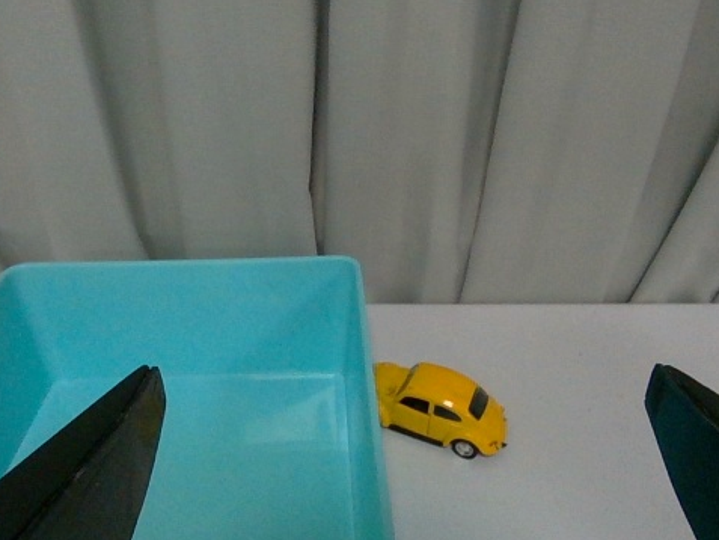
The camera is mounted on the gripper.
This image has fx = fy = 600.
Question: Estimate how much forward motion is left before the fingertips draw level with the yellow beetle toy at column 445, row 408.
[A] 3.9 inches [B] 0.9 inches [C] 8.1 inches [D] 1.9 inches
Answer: C

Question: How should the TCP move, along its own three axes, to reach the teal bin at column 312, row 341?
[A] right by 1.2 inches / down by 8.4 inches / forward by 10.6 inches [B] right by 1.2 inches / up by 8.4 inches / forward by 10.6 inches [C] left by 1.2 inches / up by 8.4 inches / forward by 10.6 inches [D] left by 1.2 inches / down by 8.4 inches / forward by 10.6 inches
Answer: D

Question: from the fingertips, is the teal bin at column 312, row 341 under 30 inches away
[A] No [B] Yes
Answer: B

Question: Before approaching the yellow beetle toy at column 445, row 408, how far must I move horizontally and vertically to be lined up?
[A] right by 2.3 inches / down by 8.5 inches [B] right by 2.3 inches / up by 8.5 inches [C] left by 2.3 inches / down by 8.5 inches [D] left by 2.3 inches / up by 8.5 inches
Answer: A

